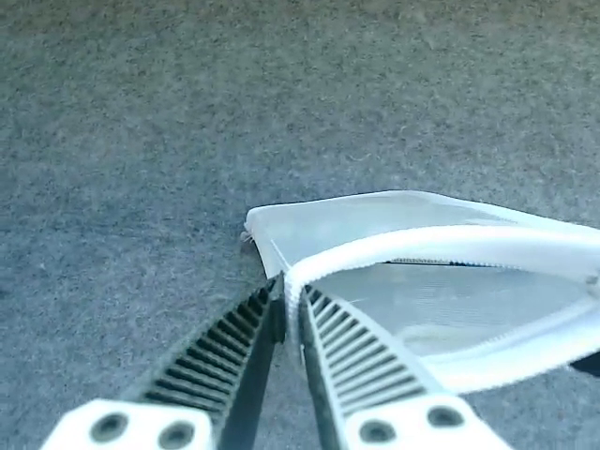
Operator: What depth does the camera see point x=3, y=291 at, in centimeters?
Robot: 30.8 cm or so.
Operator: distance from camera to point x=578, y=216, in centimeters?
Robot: I'd say 31.6 cm.
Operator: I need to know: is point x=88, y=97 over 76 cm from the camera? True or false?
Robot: False
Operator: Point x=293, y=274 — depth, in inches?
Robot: Point x=293, y=274 sits about 5.1 in away.
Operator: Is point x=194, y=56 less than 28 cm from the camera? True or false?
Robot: False
